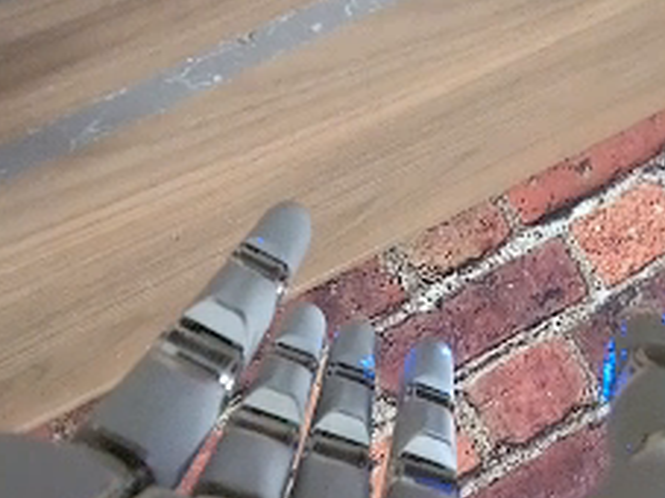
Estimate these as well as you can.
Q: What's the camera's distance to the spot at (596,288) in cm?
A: ~52.0 centimeters
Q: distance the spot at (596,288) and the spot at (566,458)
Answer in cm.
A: ~13.3 centimeters
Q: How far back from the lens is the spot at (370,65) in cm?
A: ~33.2 centimeters
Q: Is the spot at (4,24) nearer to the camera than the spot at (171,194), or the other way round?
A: the spot at (4,24)
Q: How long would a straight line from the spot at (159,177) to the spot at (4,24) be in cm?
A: ~10.2 centimeters
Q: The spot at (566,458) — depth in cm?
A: ~47.2 centimeters
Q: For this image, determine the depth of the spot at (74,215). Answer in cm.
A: ~31.2 centimeters
